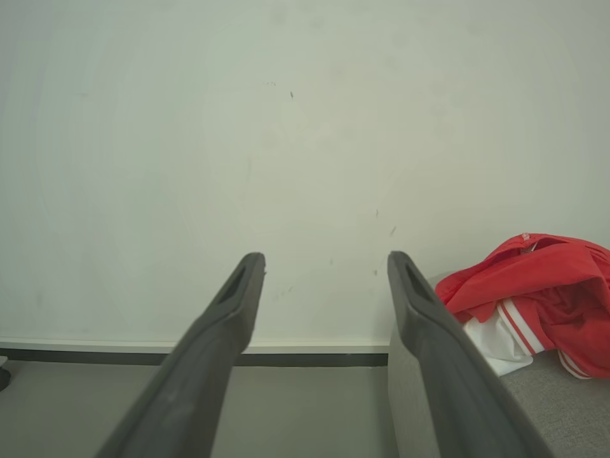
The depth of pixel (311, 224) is 591 mm.
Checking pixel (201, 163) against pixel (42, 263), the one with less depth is pixel (201, 163).
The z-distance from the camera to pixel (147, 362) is 753 mm.
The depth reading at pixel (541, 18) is 434 mm.
